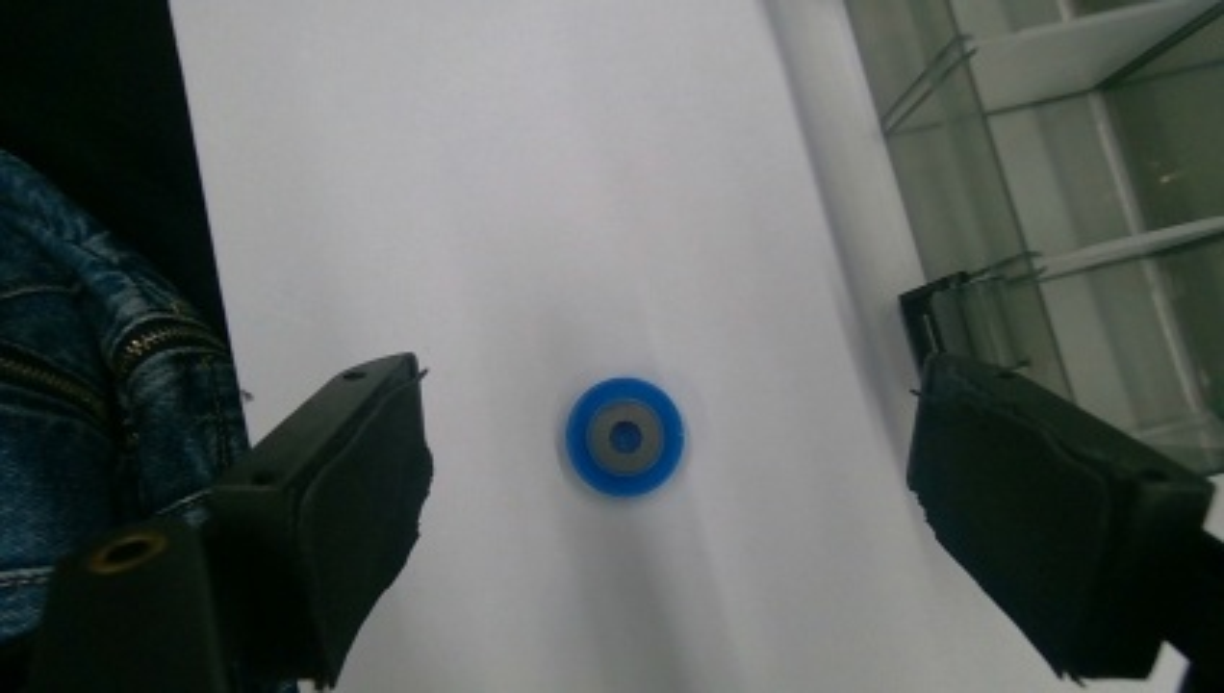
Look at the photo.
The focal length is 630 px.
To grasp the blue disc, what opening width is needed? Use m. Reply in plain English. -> The real width of the blue disc is roughly 0.029 metres.
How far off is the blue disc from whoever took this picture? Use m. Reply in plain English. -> The depth of the blue disc is 0.157 metres.
